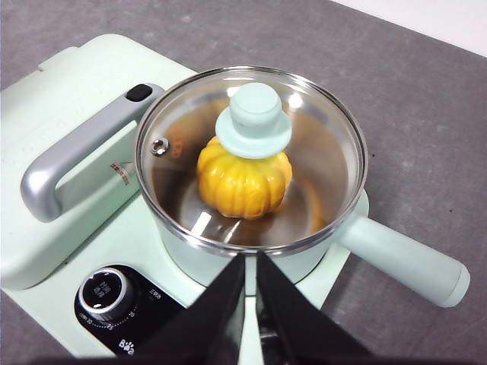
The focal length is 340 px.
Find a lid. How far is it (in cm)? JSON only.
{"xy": [325, 150], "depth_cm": 26.4}
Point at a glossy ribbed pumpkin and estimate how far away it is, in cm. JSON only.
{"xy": [244, 188], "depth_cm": 26.8}
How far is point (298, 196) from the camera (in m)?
0.29
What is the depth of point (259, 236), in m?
0.28
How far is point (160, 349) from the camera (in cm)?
6.8
